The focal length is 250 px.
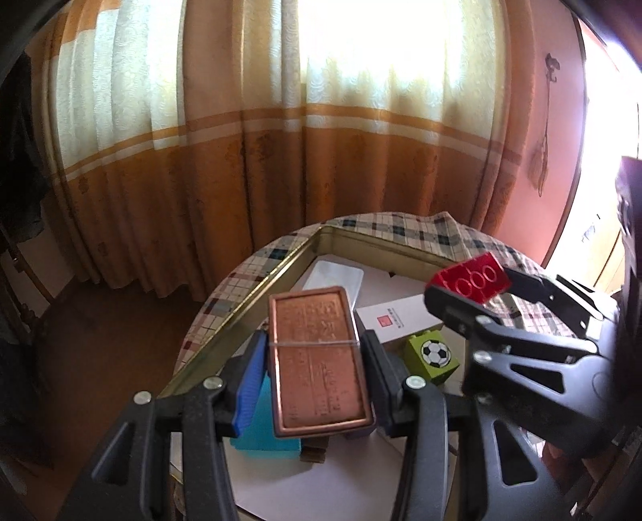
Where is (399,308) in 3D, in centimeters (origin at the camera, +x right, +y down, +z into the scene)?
(7.7, 3.1, 21.0)

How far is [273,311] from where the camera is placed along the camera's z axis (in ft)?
0.400

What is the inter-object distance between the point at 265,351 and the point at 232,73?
2.154 ft

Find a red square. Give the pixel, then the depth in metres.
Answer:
[384, 321], 0.199 metres

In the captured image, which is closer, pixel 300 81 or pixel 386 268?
pixel 386 268

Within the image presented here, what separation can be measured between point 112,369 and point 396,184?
1283mm

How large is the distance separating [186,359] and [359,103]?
2.111ft

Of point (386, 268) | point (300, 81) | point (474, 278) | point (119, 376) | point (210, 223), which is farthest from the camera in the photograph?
point (119, 376)

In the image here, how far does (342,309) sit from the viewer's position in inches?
4.76

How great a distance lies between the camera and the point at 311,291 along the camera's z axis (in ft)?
0.422

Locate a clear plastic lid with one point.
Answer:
(333, 277)

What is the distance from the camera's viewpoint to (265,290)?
0.704 feet

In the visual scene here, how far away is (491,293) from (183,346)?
0.260 m

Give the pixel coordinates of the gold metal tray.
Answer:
(267, 293)

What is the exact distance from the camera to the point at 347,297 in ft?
0.408

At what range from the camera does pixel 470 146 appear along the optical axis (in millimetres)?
506

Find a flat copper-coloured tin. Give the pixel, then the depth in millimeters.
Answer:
[319,361], 103 millimeters

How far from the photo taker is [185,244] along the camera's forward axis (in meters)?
0.793

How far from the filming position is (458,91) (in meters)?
0.462

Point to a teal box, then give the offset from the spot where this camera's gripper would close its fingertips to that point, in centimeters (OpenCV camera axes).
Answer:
[265, 433], offset (-2.8, 5.8, -1.2)

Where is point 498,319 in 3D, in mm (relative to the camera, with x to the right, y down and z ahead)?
(88, 22, 92)

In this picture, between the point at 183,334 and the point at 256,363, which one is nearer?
the point at 256,363
